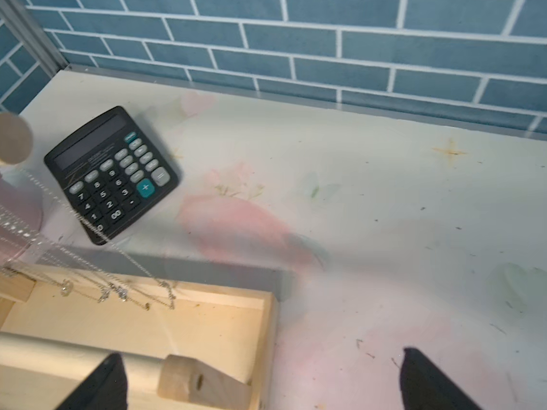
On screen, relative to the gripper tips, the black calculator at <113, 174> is higher.
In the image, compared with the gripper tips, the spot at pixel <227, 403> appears lower.
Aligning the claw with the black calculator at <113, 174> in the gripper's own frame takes 18.0 centimetres left and 8.9 centimetres down.
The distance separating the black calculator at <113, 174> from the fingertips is 36.2 centimetres.
